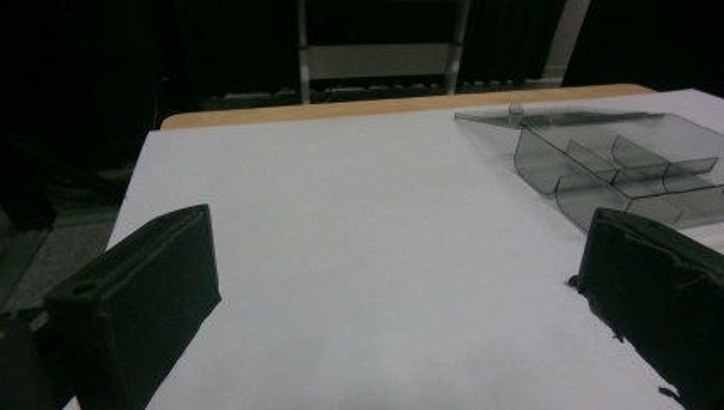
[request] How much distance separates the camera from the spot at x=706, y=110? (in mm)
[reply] 523
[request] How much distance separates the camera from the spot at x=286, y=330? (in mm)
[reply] 210
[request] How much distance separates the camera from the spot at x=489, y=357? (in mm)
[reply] 200
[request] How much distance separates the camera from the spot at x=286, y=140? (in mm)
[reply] 399
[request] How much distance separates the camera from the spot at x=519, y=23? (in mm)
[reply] 2177
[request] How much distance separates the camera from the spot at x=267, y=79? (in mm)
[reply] 2055
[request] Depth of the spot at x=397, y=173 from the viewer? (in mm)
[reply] 353
